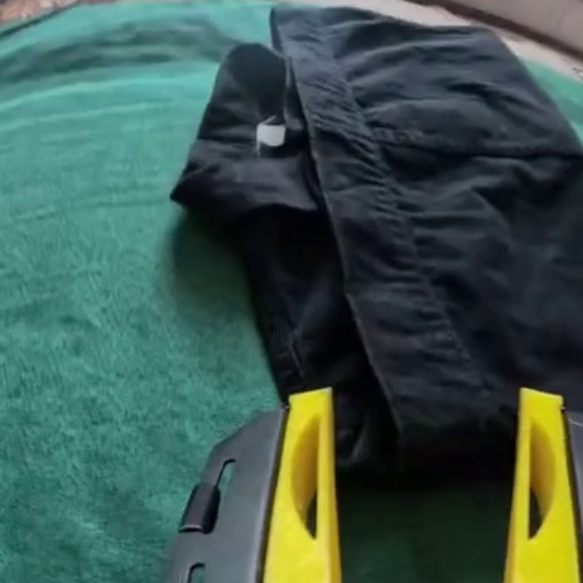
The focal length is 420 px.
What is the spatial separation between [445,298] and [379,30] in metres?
0.375

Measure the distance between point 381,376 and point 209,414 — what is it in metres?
0.079

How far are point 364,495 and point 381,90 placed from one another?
0.327 m

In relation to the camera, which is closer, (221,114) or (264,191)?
(264,191)

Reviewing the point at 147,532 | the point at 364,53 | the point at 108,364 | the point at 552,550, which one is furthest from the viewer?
the point at 364,53

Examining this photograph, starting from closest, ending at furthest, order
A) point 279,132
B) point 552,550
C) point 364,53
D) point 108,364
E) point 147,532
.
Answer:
point 552,550
point 147,532
point 108,364
point 279,132
point 364,53

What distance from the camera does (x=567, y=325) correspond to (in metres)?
0.222

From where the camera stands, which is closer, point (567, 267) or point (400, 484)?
point (400, 484)

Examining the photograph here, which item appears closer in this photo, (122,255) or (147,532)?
(147,532)

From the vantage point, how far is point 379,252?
0.230 meters

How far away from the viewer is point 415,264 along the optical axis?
0.227 metres

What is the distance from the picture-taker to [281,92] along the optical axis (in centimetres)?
34.0

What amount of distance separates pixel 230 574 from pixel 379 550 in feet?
0.368

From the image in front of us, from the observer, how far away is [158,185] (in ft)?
0.919

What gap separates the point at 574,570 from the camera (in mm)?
50

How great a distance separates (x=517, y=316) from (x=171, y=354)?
0.619 ft

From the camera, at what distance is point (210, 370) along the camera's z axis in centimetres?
20.0

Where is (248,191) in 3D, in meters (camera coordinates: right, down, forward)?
(-0.024, -0.054, 0.231)

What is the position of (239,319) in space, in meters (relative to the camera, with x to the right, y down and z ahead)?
(-0.027, 0.014, 0.218)

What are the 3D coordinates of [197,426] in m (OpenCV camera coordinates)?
(-0.044, 0.056, 0.182)

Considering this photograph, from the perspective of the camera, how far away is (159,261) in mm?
239

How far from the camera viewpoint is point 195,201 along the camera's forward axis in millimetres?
234

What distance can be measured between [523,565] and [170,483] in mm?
148
